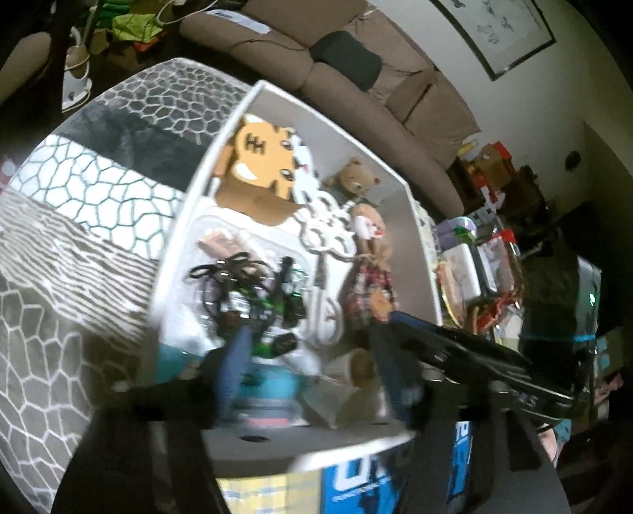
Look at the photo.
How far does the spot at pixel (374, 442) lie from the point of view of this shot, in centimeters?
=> ~14.2 cm
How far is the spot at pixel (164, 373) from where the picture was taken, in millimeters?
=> ~138 mm
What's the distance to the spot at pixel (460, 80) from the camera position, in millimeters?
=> ~1183 mm
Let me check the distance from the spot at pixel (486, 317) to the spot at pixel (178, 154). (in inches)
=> ~29.9 in
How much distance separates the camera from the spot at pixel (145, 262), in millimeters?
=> ~194 mm
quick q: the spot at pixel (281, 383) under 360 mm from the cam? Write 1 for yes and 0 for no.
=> 1
